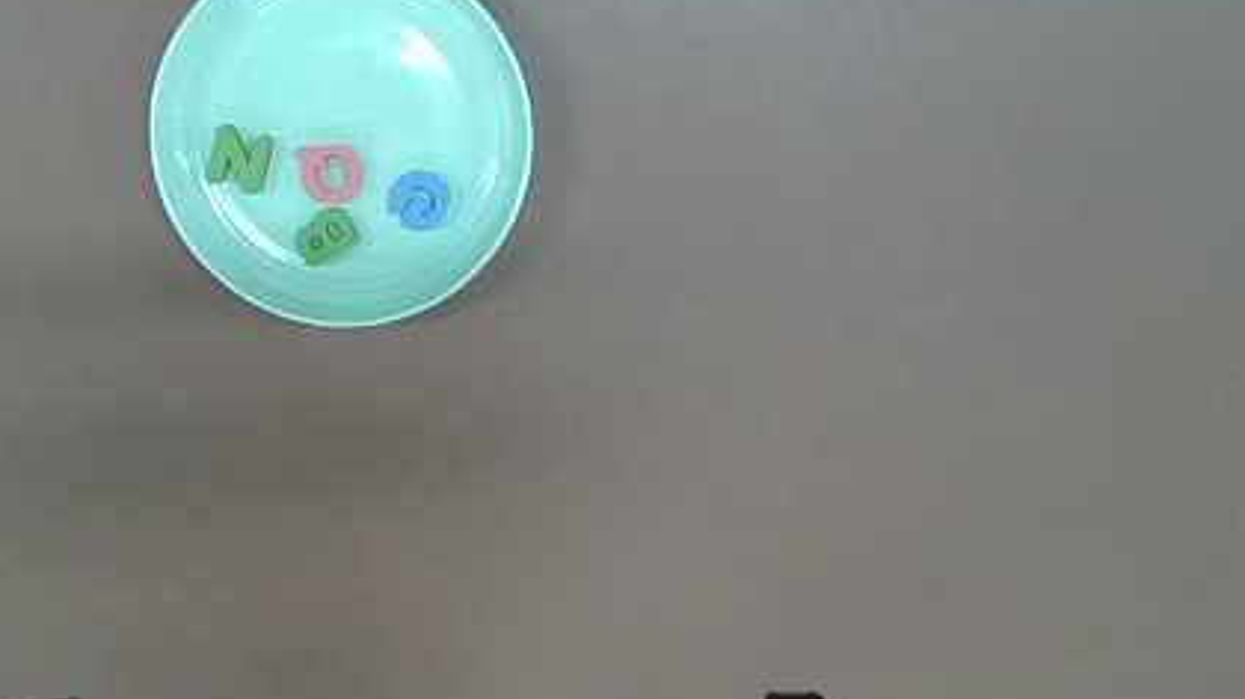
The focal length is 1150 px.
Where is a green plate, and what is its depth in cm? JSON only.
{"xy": [339, 99], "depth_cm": 61.1}
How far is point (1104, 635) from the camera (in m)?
0.659
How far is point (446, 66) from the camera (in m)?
0.606
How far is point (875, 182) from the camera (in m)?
0.615
